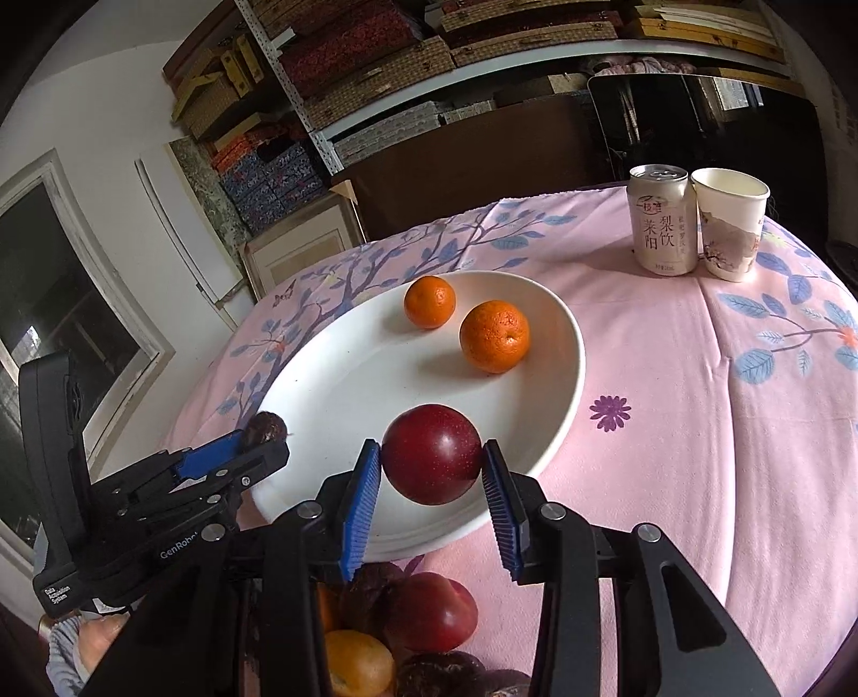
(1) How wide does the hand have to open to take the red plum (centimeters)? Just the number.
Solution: 3.9
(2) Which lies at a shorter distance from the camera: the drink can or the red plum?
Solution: red plum
